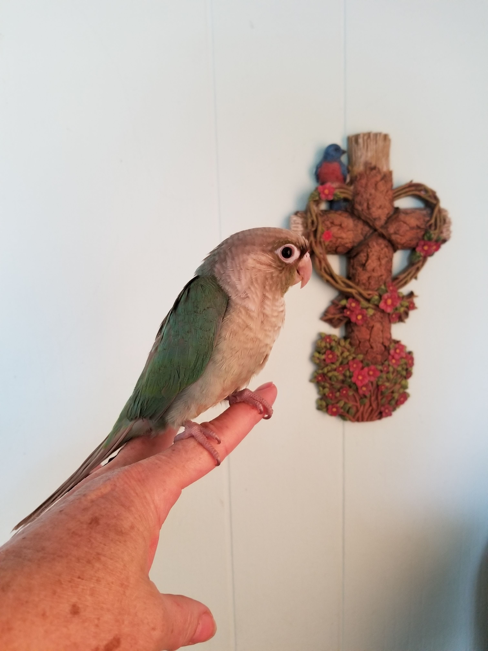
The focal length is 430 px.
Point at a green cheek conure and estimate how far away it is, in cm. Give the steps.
Pixel: (210, 343)
Edge pixels: (17, 528), (296, 234)
Apparent span = sqrt((296 - 17)**2 + (528 - 234)**2) = 405 px
Real span ~ 22.6 cm
Depth = focal length * real span / apparent span = 430 * 22.6 / 405 = 24.0 cm
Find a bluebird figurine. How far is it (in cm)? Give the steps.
Pixel: (332, 171)
Edge pixels: (330, 144), (336, 209)
Apparent span = sqrt((336 - 330)**2 + (209 - 144)**2) = 65 px
Real span ~ 5.2 cm
Depth = focal length * real span / apparent span = 430 * 5.2 / 65 = 34.4 cm
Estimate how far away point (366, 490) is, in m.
0.397
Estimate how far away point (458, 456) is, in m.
0.408
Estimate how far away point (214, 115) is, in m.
0.338
